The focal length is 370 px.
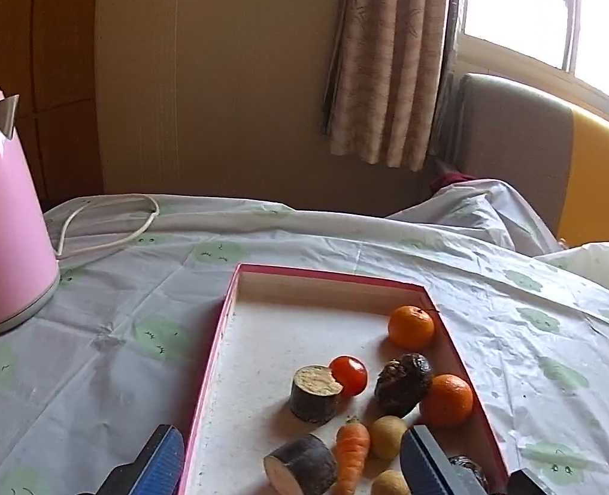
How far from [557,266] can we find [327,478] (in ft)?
2.348

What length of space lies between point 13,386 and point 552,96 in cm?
145.6

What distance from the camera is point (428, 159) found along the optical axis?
1.202 meters

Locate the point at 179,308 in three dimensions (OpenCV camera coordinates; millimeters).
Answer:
(-116, 54, 325)

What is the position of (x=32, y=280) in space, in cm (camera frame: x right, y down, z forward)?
(-27.3, 1.7, 29.7)

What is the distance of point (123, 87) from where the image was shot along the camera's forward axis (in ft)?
4.560

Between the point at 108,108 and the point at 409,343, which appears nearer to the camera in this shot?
the point at 409,343

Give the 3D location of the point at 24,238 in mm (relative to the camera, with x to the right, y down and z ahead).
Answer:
(-274, -26, 290)

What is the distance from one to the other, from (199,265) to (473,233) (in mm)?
519

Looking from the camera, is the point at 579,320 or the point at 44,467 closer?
the point at 44,467

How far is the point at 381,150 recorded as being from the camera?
1130mm

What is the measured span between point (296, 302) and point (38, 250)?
276mm

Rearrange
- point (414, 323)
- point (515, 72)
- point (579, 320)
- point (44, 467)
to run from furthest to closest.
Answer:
point (515, 72) → point (579, 320) → point (414, 323) → point (44, 467)

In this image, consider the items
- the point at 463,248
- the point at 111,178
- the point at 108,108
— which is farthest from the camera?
the point at 111,178

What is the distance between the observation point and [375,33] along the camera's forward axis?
976 mm

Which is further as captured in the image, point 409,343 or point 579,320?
point 579,320

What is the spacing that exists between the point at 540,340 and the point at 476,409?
0.196 m

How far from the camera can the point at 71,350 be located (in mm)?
262

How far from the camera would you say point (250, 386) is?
0.246 metres

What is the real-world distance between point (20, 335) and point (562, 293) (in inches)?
27.05

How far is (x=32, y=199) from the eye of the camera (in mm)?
307

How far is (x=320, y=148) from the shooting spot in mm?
1353

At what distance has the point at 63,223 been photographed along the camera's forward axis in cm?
48.7
